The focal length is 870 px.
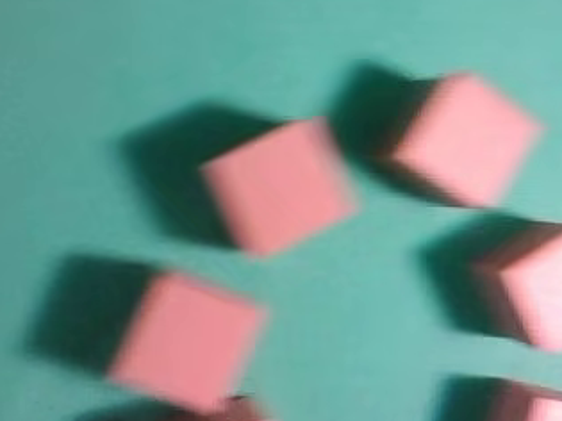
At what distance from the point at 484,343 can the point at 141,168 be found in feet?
0.416

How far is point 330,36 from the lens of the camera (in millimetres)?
281

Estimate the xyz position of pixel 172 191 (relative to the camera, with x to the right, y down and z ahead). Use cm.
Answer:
(-3.3, -0.6, 27.3)

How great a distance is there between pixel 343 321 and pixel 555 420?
74 mm

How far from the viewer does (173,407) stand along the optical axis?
10.71 inches

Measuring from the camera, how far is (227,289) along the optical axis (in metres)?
0.276

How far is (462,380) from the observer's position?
0.291m

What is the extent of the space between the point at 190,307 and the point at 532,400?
0.112m

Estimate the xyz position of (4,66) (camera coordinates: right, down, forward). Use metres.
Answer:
(-0.079, -0.041, 0.265)

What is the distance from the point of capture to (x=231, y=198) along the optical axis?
0.811 feet

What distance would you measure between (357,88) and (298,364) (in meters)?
0.091

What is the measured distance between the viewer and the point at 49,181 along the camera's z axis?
26.7cm

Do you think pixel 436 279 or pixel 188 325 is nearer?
pixel 188 325

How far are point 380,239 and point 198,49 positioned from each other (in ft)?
0.273

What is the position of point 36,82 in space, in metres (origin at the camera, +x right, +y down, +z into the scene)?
(-0.071, -0.037, 0.266)

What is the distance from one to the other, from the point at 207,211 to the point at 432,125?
7.4 cm

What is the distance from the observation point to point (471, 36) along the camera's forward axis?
0.289 m

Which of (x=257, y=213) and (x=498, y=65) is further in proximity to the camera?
(x=498, y=65)

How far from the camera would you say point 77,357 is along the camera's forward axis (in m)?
0.268

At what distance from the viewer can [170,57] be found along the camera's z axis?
273 millimetres
